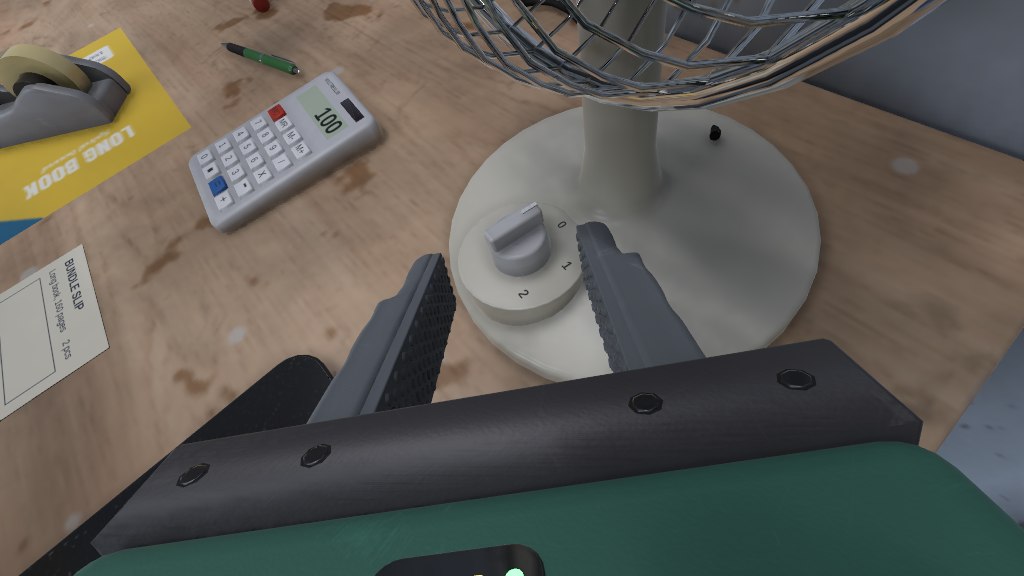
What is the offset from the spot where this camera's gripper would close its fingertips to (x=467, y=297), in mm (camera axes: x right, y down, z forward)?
(-26, 14, 80)

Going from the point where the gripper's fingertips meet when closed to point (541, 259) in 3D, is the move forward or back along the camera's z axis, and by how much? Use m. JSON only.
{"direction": "forward", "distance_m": 0.049}

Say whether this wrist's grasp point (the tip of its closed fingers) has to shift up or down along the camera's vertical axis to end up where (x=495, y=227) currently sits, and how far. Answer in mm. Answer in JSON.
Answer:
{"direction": "up", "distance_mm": 21}

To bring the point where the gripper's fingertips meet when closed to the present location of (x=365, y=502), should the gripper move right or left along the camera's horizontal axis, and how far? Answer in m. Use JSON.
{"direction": "left", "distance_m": 0.020}

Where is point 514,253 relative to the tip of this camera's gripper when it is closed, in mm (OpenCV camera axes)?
(0, -8, 44)

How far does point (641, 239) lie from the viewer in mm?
239

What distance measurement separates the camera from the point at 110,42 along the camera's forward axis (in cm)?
57.5

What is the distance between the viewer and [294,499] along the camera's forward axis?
0.213ft

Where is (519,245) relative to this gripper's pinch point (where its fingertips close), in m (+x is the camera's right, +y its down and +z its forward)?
(0.003, -0.012, 0.046)

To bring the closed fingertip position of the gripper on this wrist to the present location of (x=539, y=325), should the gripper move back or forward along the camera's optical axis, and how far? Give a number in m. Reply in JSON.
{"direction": "forward", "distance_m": 0.057}

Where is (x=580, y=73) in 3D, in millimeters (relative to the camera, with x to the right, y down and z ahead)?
(22, -69, 150)

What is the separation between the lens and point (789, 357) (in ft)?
0.228

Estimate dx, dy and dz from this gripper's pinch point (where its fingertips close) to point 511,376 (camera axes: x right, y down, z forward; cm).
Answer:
(-0.1, 5.6, 6.6)

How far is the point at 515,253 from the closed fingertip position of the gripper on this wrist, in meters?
0.044

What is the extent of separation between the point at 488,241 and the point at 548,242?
0.032 metres

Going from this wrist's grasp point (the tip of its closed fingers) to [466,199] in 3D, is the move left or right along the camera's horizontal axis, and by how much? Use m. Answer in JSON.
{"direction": "left", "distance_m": 0.030}

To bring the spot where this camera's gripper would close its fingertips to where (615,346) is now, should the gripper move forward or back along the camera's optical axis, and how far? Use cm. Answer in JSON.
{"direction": "back", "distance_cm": 8.2}

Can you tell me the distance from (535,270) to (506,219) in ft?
0.100

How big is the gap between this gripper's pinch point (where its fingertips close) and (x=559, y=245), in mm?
66

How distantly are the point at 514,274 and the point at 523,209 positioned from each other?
0.110 feet
